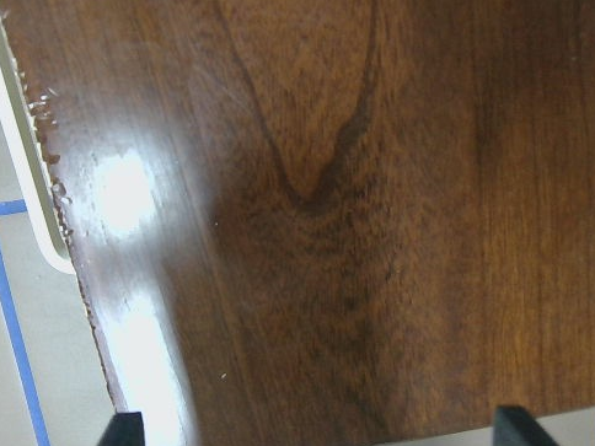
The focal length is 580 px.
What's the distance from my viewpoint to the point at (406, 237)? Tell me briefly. Close to 9.0 inches.
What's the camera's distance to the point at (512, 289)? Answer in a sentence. I'd estimate 9.3 inches.
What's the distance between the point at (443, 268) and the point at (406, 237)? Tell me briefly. approx 0.8 inches
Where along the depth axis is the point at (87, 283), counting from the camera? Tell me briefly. Approximately 9.0 inches.
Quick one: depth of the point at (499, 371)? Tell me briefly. Looks like 9.6 inches.
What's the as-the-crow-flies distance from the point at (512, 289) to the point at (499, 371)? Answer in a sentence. I'd say 1.4 inches.
